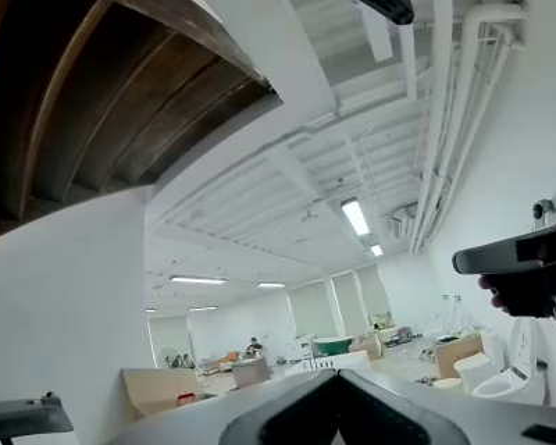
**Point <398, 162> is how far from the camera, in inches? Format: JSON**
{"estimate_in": 83.8}

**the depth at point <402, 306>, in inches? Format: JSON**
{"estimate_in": 177.0}

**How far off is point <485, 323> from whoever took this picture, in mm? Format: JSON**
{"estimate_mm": 1756}

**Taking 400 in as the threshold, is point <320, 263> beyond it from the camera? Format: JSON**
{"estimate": false}

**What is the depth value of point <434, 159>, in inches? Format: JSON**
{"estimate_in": 59.1}

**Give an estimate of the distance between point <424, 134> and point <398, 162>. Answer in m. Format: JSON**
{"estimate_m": 0.464}

